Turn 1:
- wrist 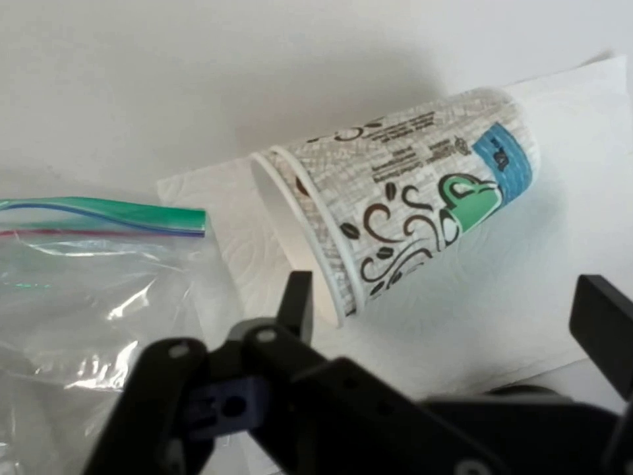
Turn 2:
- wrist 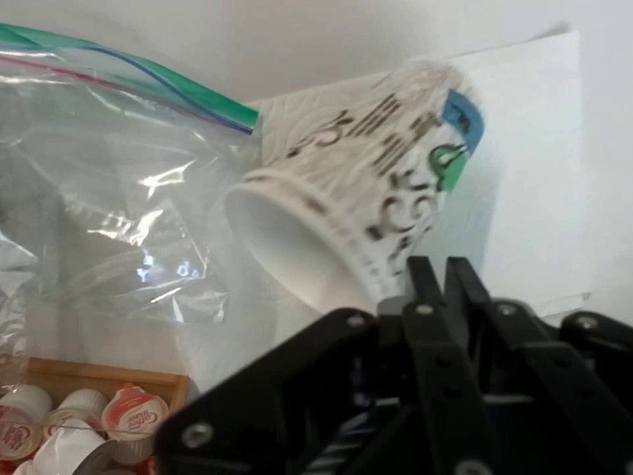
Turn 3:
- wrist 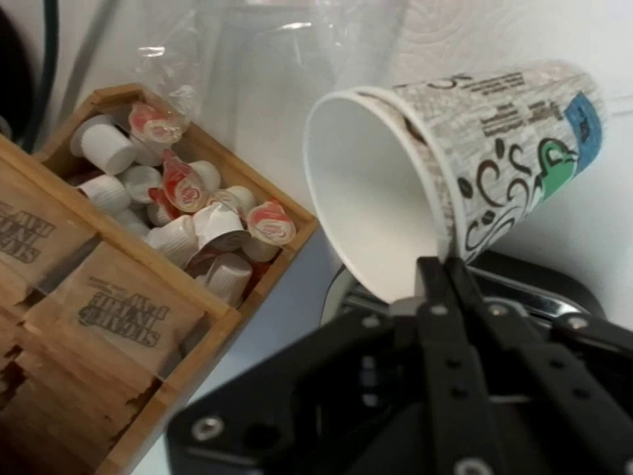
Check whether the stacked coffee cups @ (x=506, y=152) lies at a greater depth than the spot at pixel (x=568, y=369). yes
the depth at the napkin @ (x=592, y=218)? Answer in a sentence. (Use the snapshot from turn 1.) The napkin @ (x=592, y=218) has a depth from the camera of 299 millimetres.
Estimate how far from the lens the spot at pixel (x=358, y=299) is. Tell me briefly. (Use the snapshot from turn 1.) The spot at pixel (x=358, y=299) sits 199 millimetres from the camera.
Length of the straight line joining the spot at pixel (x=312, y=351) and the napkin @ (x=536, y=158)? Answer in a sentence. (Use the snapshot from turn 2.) The distance of the spot at pixel (x=312, y=351) from the napkin @ (x=536, y=158) is about 254 millimetres.
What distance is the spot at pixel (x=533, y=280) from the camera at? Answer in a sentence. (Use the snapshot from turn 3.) The camera is separated from the spot at pixel (x=533, y=280) by 304 millimetres.
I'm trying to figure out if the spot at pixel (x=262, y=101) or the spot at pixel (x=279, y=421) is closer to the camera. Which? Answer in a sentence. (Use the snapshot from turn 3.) Between the spot at pixel (x=262, y=101) and the spot at pixel (x=279, y=421), the one that comes first in depth is the spot at pixel (x=279, y=421).
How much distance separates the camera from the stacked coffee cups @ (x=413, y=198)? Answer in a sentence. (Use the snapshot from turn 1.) Along the camera's viewing axis, the stacked coffee cups @ (x=413, y=198) are 199 millimetres out.
